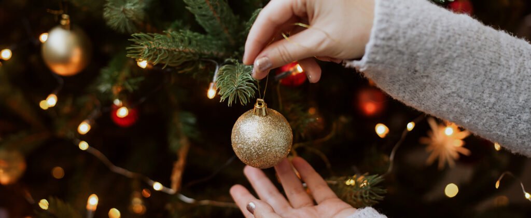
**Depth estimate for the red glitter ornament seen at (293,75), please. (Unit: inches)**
17.3 in

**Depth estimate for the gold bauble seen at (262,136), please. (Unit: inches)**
14.9 in

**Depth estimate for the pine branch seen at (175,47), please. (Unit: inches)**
14.8 in

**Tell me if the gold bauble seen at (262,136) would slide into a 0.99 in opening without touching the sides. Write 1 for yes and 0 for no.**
0

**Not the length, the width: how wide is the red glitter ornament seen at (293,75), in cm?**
3.1 cm

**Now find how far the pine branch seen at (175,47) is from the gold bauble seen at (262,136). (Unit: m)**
0.107 m

